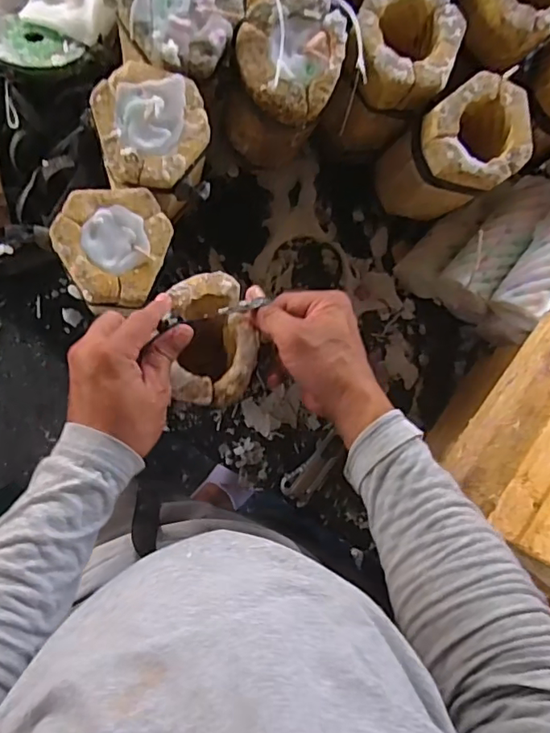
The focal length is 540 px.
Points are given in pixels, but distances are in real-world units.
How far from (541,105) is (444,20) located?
129mm

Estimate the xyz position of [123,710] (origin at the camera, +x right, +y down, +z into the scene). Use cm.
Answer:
(-6.9, 15.8, 22.5)

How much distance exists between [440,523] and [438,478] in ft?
0.108

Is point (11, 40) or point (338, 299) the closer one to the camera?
point (338, 299)

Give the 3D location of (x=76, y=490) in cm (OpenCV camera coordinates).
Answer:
(-13.9, 8.7, 35.8)

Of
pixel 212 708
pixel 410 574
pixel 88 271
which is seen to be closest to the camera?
pixel 212 708

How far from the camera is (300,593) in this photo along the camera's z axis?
30.5 cm

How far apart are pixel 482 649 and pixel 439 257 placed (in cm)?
39.1

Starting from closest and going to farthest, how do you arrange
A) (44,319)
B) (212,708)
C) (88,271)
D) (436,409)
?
(212,708)
(88,271)
(44,319)
(436,409)

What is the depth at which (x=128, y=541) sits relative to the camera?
1.476 feet

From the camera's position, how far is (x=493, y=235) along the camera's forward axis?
57.4 centimetres

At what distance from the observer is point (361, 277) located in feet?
2.065

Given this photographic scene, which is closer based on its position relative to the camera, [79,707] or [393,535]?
[79,707]

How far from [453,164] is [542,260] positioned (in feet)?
0.436

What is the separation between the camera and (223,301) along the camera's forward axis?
0.457 meters

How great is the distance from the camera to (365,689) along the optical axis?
24.8 cm

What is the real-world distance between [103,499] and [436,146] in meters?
0.402

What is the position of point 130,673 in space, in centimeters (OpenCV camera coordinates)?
(-7.0, 14.9, 24.0)

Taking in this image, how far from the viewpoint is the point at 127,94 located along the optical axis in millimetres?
439

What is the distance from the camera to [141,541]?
446 mm

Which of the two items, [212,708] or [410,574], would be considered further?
[410,574]

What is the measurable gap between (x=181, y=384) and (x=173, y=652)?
0.230 metres

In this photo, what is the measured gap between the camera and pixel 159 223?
1.454 ft
